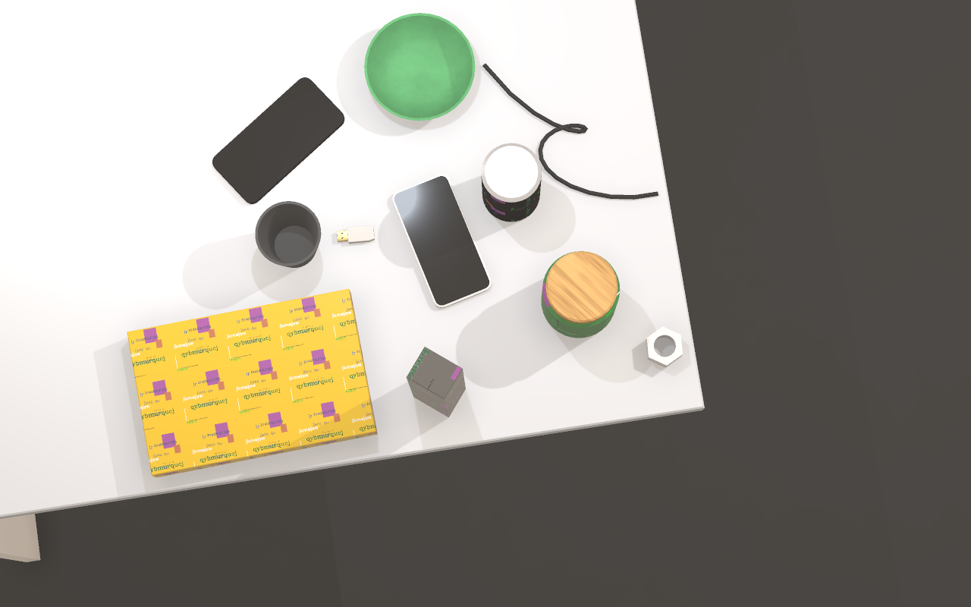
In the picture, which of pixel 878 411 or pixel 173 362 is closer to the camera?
pixel 173 362

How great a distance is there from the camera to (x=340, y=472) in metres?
3.12

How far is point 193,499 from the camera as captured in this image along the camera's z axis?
122.54 inches

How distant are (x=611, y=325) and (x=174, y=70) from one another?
0.58 m

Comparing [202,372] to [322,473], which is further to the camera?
[322,473]

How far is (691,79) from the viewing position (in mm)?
3200

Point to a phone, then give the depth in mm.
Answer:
(441, 241), 2486 mm

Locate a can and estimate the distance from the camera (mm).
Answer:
(511, 182), 2379 mm

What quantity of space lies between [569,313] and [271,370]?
34.3 centimetres

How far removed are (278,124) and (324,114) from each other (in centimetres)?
5.4

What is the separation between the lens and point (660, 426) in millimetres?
3123

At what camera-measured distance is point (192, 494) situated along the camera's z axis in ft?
10.21

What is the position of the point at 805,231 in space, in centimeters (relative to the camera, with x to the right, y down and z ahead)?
(46.3, -10.5, 316.4)

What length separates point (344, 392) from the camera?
7.985 ft

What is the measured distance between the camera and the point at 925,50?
10.510 ft

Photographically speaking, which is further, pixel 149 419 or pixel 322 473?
pixel 322 473

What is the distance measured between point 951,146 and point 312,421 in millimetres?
1206

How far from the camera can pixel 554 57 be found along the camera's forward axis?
2.53 metres

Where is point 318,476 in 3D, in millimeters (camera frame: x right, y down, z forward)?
(-239, 247, 3116)
